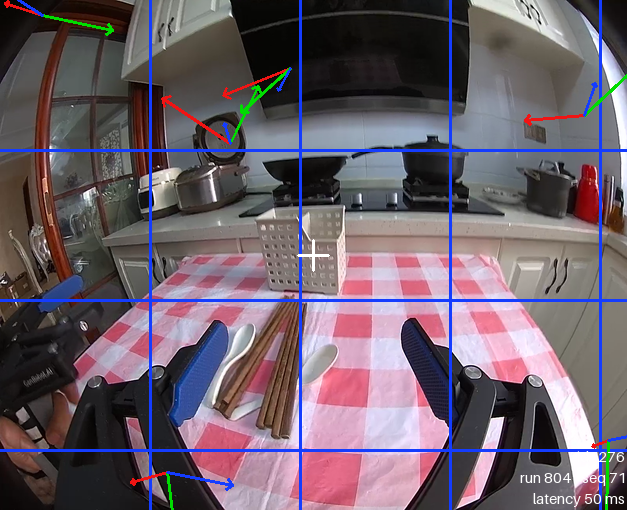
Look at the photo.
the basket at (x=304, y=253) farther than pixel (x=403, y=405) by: 206 millimeters
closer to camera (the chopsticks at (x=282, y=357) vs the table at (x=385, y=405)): the table
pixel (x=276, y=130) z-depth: 1064 millimeters
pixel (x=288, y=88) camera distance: 839 millimeters
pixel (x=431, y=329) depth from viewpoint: 324 millimeters
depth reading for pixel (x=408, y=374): 257 millimeters
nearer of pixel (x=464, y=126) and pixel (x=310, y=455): pixel (x=310, y=455)
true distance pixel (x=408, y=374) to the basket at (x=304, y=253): 261 millimeters
